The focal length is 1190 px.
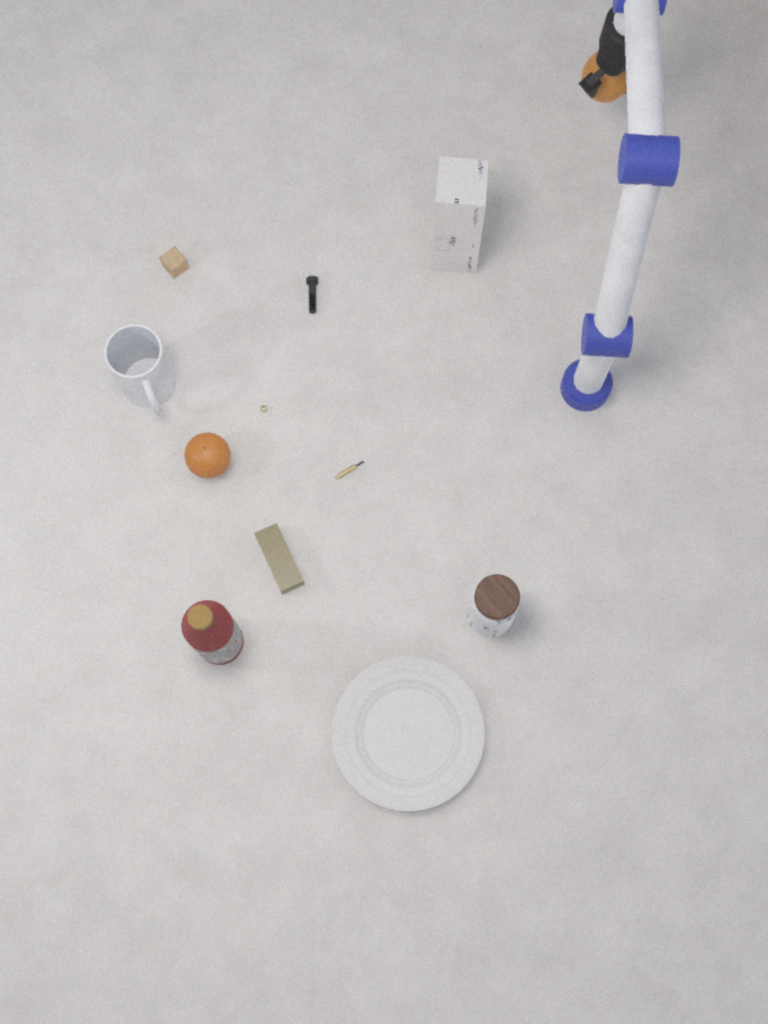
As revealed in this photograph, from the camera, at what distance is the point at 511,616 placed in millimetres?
1523

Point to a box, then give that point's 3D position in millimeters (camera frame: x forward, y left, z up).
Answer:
[459, 214], at (1616, -103, 404)

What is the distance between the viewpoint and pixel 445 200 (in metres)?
1.591

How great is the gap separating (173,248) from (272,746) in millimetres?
741

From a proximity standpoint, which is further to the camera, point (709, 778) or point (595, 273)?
point (595, 273)

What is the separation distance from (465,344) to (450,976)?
86.9 centimetres

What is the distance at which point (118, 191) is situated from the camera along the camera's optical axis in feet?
5.971

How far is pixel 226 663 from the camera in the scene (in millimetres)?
1616

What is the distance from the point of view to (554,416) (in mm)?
1715

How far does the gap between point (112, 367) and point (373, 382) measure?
0.370 metres

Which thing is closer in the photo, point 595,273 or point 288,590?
point 288,590

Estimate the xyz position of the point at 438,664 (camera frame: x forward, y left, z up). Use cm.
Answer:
(160.2, -7.3, -20.5)

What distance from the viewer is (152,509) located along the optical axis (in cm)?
168.1

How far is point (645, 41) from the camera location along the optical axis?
1384mm

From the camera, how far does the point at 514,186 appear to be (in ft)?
5.963

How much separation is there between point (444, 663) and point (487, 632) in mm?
78

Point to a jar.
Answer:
(493, 605)

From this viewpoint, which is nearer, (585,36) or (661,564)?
(661,564)

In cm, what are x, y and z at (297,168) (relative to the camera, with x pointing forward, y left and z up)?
(182.9, 13.3, 52.8)
